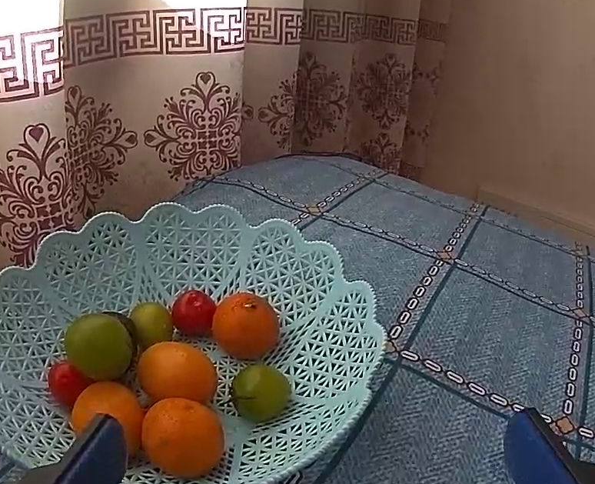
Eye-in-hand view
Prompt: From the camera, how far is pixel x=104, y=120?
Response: Depth: 48.1 centimetres.

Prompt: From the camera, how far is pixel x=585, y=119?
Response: Depth: 101.9 centimetres.

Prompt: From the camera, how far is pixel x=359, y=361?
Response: Depth: 23.5 centimetres.

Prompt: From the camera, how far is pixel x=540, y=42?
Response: Depth: 100.4 centimetres.

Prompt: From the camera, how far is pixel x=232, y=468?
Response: Depth: 20.5 centimetres.

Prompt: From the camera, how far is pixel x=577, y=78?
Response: Depth: 98.9 centimetres.

